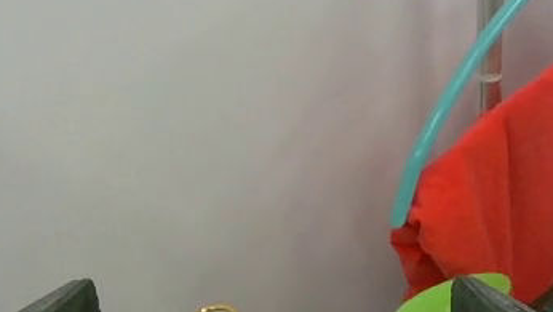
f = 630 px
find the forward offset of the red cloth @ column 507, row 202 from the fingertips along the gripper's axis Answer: 215 millimetres
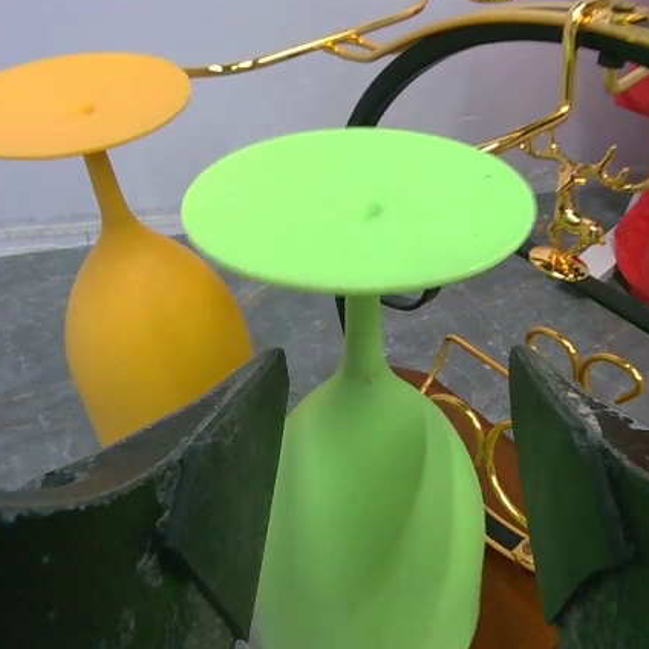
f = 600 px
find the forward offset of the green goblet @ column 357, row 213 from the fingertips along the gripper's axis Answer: 8 millimetres
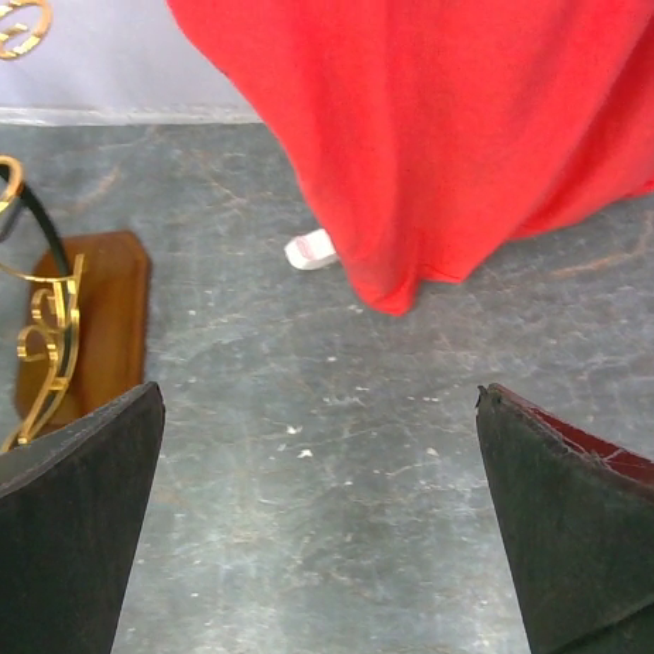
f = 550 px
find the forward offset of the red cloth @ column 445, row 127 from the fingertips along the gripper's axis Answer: 224 millimetres
